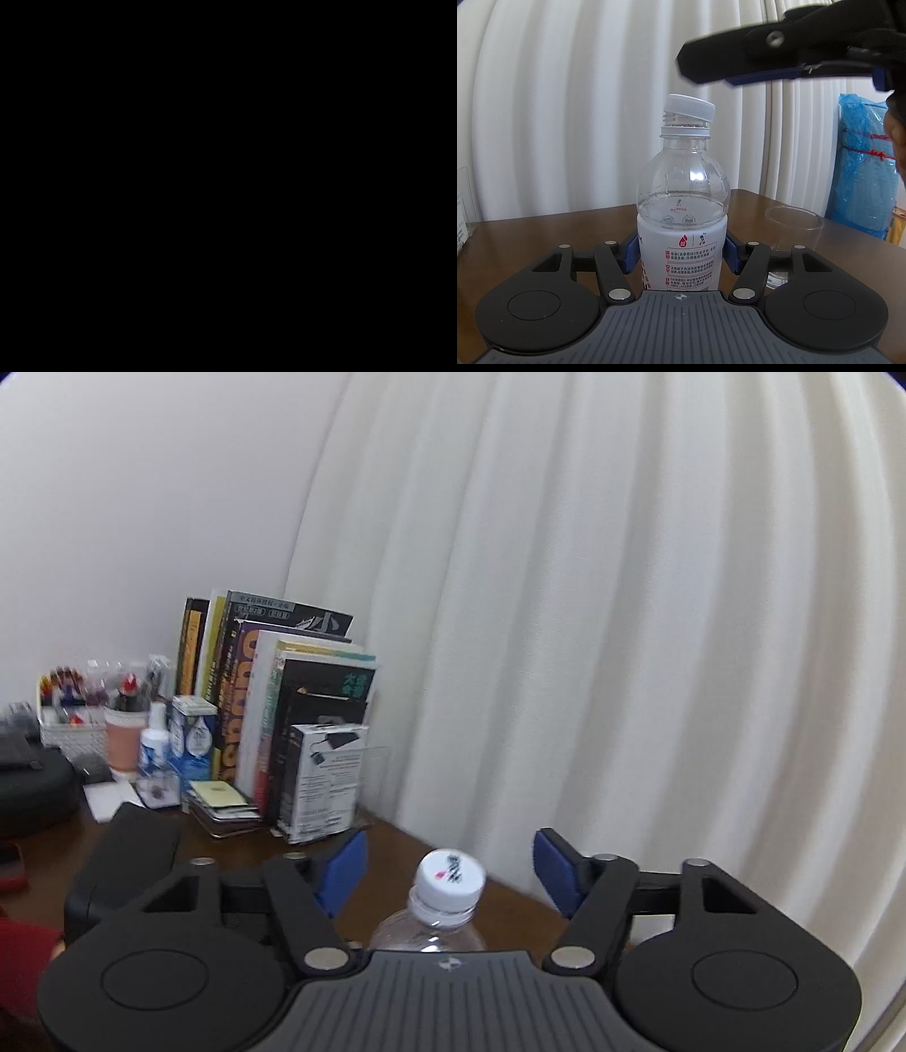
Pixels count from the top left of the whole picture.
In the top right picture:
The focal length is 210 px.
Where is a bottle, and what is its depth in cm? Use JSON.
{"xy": [680, 223], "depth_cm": 10.8}
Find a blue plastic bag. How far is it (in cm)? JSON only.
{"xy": [861, 168], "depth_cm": 90.1}
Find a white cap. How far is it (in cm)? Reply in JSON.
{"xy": [689, 107], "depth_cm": 10.1}
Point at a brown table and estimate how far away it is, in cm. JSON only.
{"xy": [541, 232], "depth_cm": 30.2}
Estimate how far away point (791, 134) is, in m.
0.654
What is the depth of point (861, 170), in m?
0.901
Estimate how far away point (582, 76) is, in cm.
38.1
